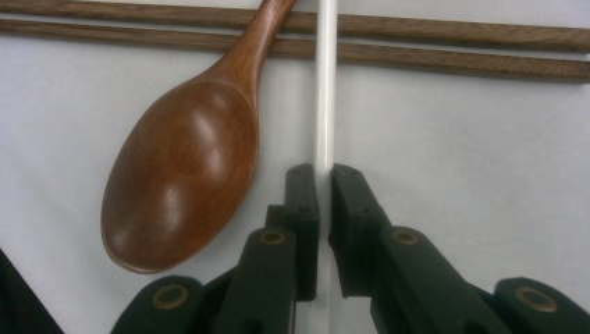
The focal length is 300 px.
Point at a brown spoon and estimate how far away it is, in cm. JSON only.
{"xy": [182, 170], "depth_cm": 9.2}
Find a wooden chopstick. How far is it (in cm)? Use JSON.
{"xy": [468, 34], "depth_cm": 10.3}
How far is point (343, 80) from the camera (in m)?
0.109
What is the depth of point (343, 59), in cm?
10.6
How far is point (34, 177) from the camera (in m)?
0.111
